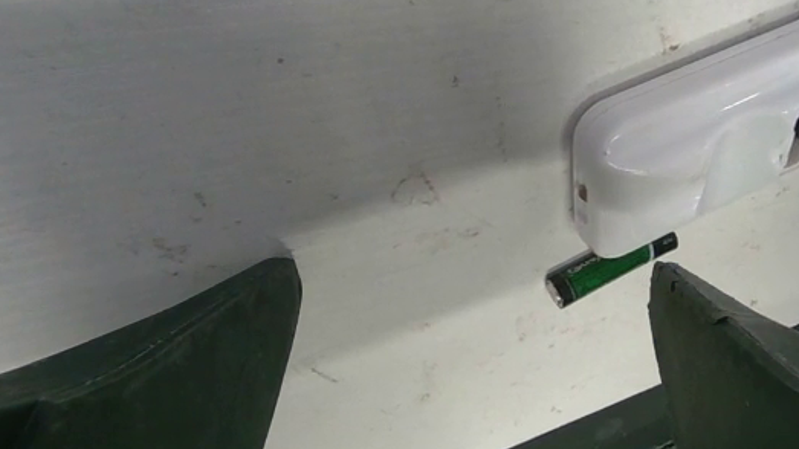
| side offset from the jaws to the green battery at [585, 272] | Right: 3.2 cm. |
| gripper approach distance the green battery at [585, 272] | 2.8 cm. |
